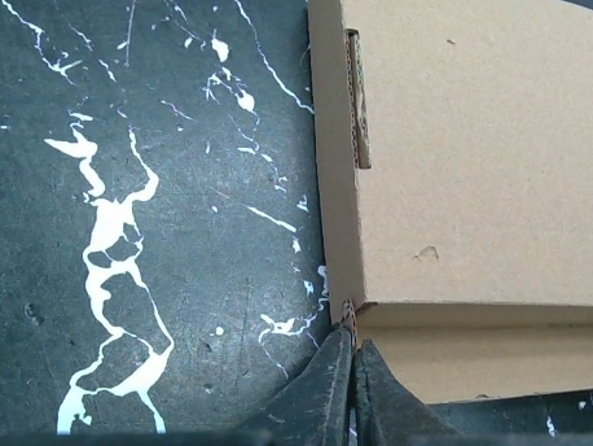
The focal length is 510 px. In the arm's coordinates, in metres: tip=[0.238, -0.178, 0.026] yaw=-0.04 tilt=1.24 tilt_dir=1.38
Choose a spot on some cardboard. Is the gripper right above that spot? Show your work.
Cardboard: pixel (544, 192)
Going straight down, the gripper lands at: (335, 359)
Error right in the picture ≈ 0.061 m
Error up in the picture ≈ 0.055 m
Picture right, in the arm's axes = (cos(yaw), sin(yaw)) = (cos(-0.04), sin(-0.04)) = (0.999, -0.040)
Picture up, in the arm's axes = (-sin(yaw), cos(yaw)) = (0.040, 0.999)
Move = error right × picture right + error up × picture up = 0.061 × (0.999, -0.040) + 0.055 × (0.040, 0.999) = (0.063, 0.053) m
Target = tip + move = (0.238, -0.178) + (0.063, 0.053) = (0.301, -0.125) m
Distance to move = √(0.063² + 0.053²) = 0.082 m
Lined up (within 0.02 m)? 0.082 ≥ 0.02, so no
